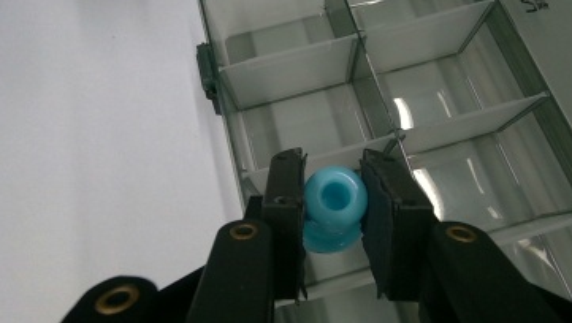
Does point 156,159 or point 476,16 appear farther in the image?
point 156,159

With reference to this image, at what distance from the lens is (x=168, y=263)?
0.556 ft

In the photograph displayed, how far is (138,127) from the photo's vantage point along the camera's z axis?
190mm

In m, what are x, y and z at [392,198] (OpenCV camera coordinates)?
(0.021, 0.007, 0.067)

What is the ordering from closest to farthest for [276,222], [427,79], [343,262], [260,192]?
1. [276,222]
2. [260,192]
3. [343,262]
4. [427,79]

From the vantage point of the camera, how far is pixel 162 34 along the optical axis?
0.206m

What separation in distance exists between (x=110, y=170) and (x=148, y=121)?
0.032 metres

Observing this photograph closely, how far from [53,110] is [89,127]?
0.084ft

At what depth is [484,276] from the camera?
2.08 inches

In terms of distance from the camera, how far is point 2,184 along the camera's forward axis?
18.7 centimetres

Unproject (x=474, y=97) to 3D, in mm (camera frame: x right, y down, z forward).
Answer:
(101, -34, 179)

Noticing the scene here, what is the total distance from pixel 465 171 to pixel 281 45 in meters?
0.120

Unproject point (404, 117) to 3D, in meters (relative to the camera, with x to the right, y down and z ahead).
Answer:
(0.063, -0.023, 0.179)

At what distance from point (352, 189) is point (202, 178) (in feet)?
0.375

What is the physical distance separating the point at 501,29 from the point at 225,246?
0.158 m

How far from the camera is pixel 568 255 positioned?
0.153 metres

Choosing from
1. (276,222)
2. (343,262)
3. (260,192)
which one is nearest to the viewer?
(276,222)

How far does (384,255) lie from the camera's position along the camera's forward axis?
0.068 metres

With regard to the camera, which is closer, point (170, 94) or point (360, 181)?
point (360, 181)

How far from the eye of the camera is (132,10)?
0.696ft

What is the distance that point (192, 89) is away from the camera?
0.194 metres

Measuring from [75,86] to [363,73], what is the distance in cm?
16.3

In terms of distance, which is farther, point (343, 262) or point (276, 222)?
point (343, 262)
